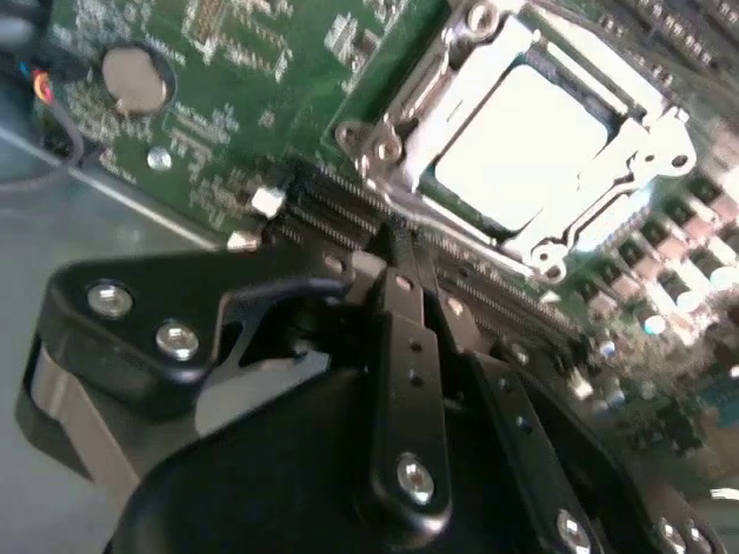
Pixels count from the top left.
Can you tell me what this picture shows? A black robotic gripper reaches over a green computer motherboard with a shiny processor held in a metal socket frame.
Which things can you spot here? Green circuit board, processor in a socket, memory slots, wires, black gripper
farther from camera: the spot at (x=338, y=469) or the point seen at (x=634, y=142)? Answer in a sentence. For the spot at (x=338, y=469) versus the point seen at (x=634, y=142), the deeper object is the point seen at (x=634, y=142).
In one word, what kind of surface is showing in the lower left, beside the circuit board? Metal
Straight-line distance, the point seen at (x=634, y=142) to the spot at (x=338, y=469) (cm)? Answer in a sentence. Between the point seen at (x=634, y=142) and the spot at (x=338, y=469), the distance is 14 centimetres.
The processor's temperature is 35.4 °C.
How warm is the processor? The processor is at 35.4 °C.
